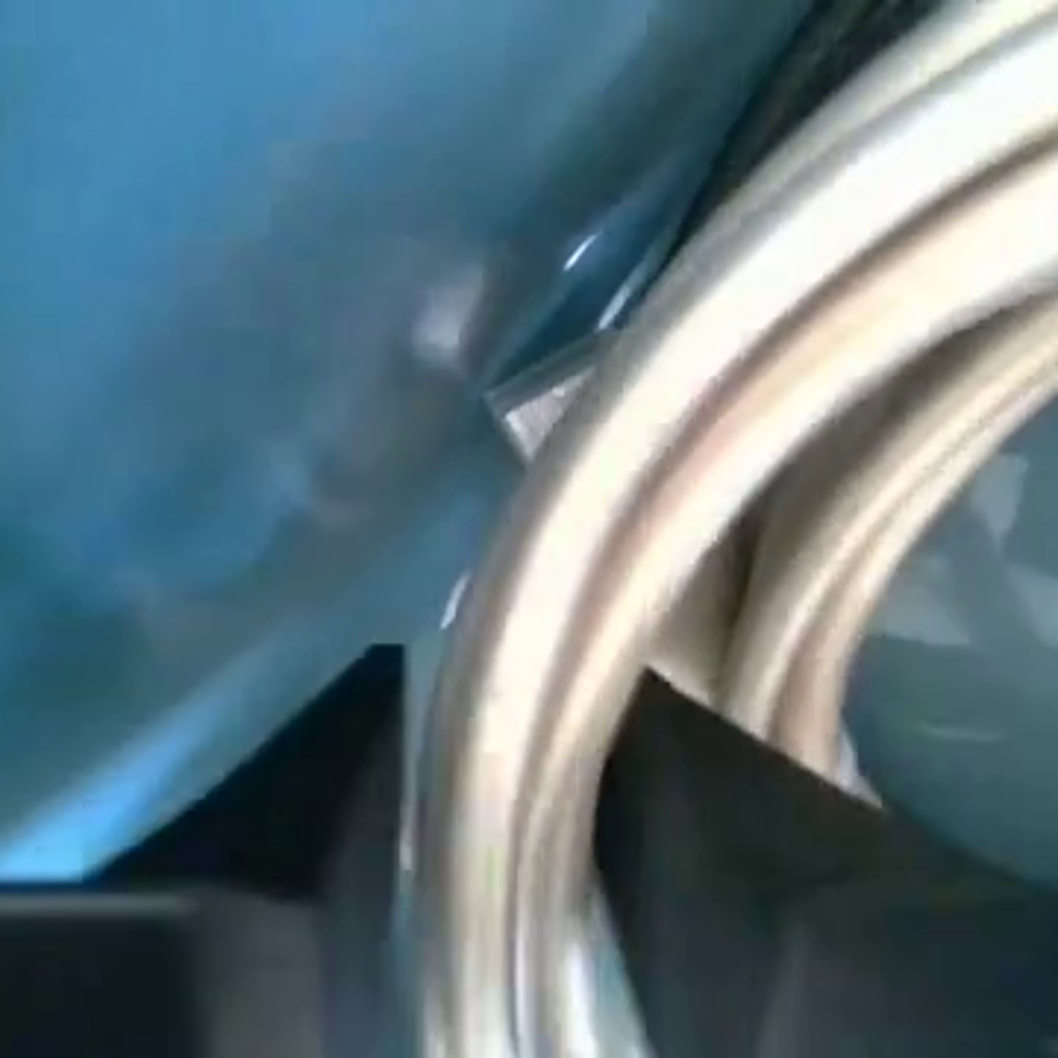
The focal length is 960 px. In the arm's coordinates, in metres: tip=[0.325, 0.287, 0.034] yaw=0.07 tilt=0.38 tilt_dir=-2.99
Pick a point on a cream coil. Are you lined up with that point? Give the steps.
Cream coil: at (650, 589)
Where the gripper would land: (500, 687)
Gap right in the picture ≈ 0.016 m
Gap up in the picture ≈ 0.020 m
Picture right, in the arm's axes = (cos(yaw), sin(yaw)) = (cos(0.07), sin(0.07)) = (0.998, 0.070)
Picture up, in the arm's axes = (-sin(yaw), cos(yaw)) = (-0.070, 0.998)
Move = gap right × picture right + gap up × picture up = 0.016 × (0.998, 0.070) + 0.020 × (-0.070, 0.998) = (0.015, 0.021) m
New position = tip + move = (0.325, 0.287) + (0.015, 0.021) = (0.340, 0.308) m
Distance to move = √(0.015² + 0.021²) = 0.026 m
Lined up (within 0.02 m)? 0.026 ≥ 0.02, so no
